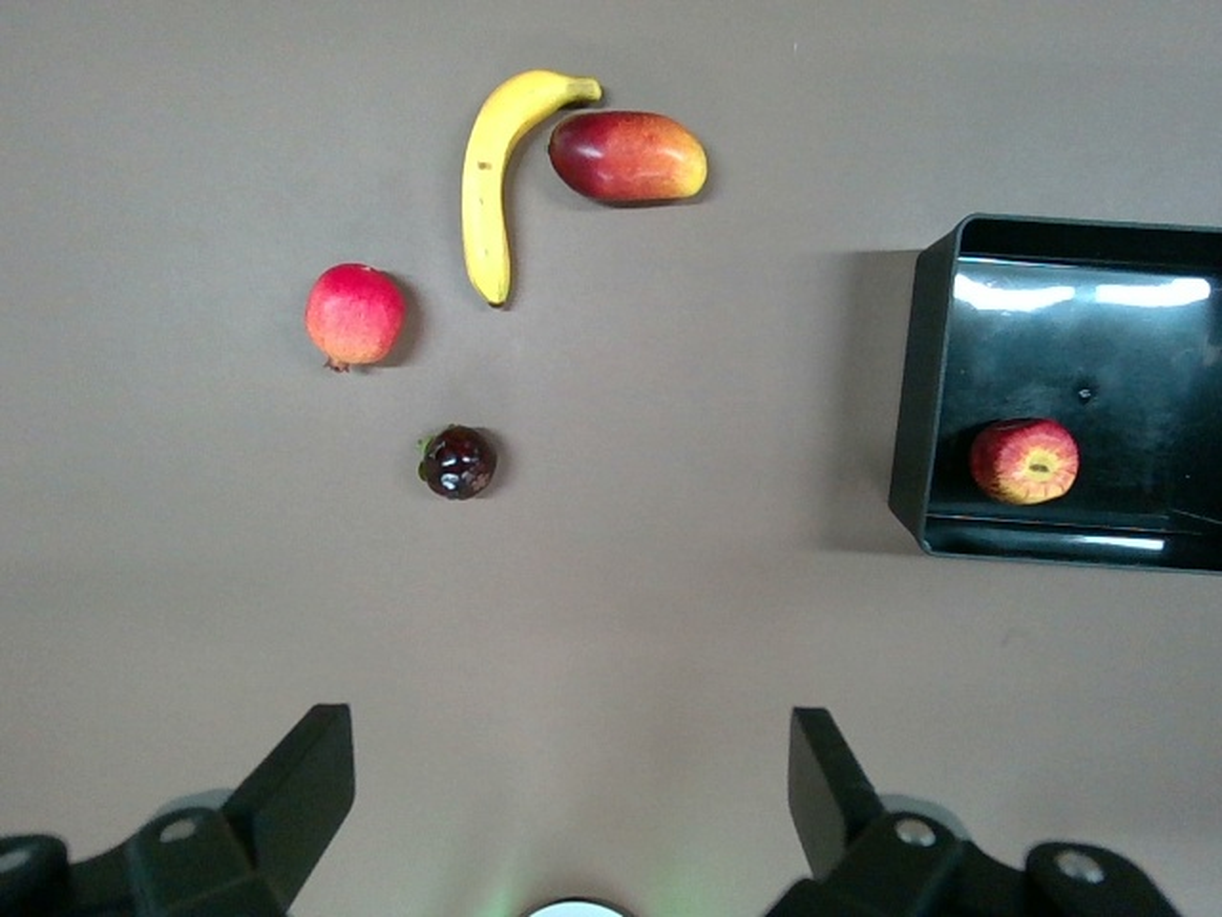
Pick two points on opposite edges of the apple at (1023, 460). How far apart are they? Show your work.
Real size ≈ 6.6 cm
Edge pixels: (1021, 420), (1027, 506)
Size in the image = sqrt((1027 - 1021)^2 + (506 - 420)^2) = 86 px
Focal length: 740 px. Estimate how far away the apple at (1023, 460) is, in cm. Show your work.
Depth = focal length * real size / size in the image = 740 * 6.6 / 86 = 56.8 cm
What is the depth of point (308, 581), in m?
0.67
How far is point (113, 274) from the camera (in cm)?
63.2
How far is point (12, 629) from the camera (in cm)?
68.8
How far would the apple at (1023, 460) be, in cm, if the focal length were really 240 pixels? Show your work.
Depth = focal length * real size / size in the image = 240 * 6.6 / 86 = 18.4 cm
